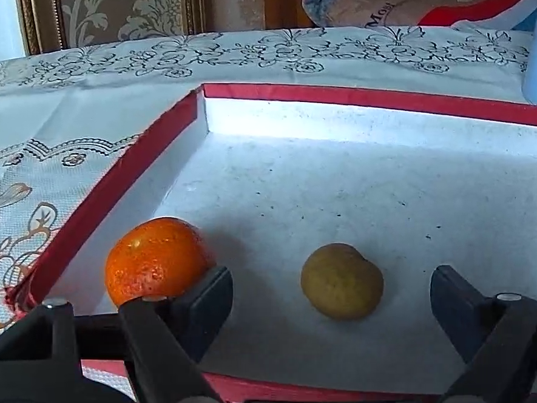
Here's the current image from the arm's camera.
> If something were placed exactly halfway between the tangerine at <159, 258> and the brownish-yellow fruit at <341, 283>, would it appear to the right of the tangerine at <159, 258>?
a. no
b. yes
b.
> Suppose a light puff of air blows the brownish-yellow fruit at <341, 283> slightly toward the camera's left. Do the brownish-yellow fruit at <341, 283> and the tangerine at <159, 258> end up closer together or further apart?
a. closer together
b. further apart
a.
